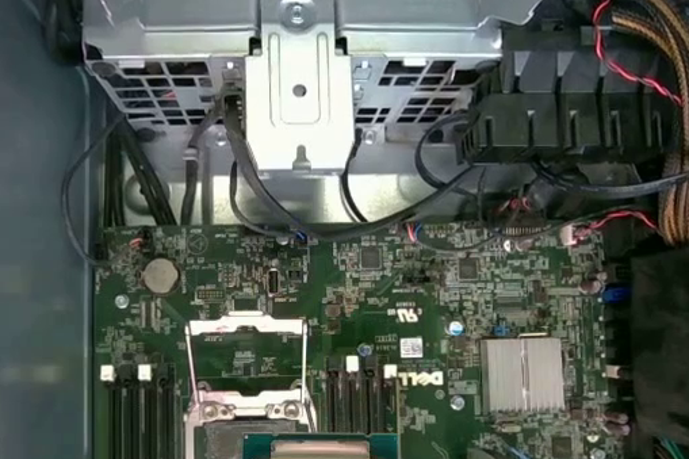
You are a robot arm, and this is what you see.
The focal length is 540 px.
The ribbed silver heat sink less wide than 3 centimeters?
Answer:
No
